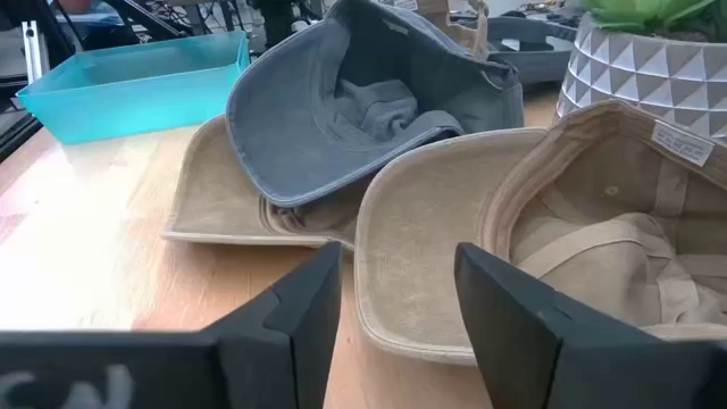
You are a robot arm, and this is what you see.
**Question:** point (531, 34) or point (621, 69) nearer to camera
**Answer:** Point (621, 69)

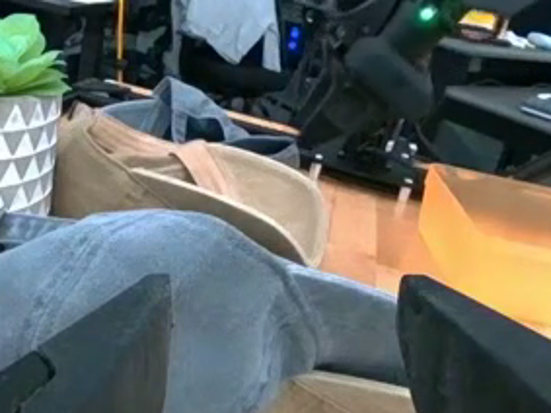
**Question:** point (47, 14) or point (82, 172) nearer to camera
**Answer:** Point (82, 172)

